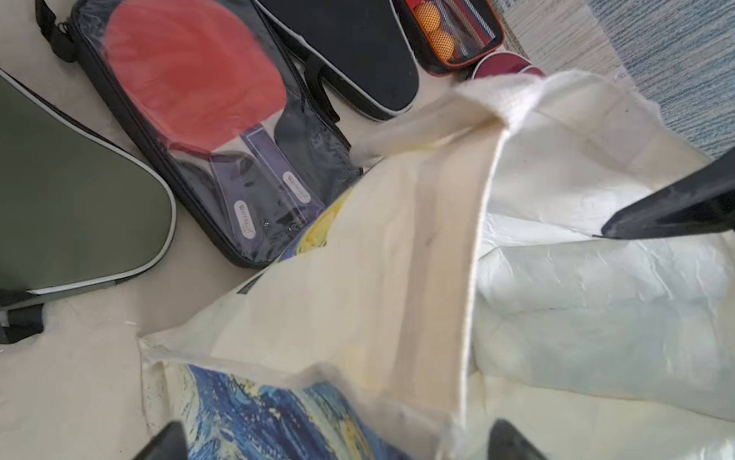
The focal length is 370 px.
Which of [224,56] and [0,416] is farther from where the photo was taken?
[224,56]

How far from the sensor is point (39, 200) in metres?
0.260

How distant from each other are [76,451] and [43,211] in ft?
0.543

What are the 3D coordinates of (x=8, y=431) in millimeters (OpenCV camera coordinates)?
(-247, 130, 240)

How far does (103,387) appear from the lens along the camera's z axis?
271mm

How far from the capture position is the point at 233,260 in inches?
12.90

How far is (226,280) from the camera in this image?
332 mm

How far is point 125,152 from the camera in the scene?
29.5cm

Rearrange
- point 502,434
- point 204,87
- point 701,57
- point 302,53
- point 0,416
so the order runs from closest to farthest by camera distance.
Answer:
point 502,434, point 0,416, point 204,87, point 302,53, point 701,57

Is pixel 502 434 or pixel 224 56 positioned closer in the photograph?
pixel 502 434

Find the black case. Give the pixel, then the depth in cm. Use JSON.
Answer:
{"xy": [327, 5], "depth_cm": 41.9}

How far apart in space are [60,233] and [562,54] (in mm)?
732

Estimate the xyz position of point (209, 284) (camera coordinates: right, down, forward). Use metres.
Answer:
(-0.142, 0.045, 0.324)

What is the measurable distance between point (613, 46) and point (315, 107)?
19.54 inches

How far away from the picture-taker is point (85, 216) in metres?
0.273

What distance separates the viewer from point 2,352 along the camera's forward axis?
24.6cm

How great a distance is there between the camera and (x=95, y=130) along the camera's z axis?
0.303 meters

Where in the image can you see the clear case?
[193,69]

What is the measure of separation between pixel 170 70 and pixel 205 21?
2.54 inches
